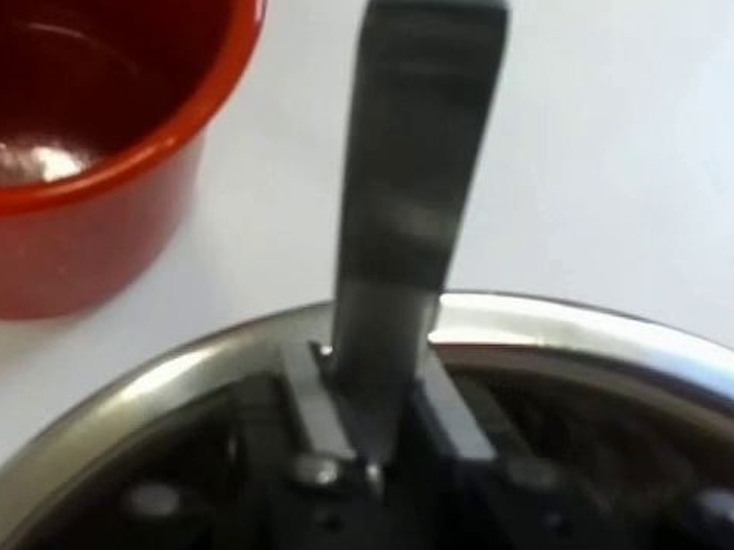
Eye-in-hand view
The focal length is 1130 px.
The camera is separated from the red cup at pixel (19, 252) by 19.5 cm.
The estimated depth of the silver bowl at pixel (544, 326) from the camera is 20.5 cm.
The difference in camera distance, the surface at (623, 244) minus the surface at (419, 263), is 13.5 cm.
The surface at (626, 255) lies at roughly 28.1 cm from the camera.
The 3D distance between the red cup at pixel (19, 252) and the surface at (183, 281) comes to 6.7 cm.
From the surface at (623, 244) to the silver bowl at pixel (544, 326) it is 8.3 cm.
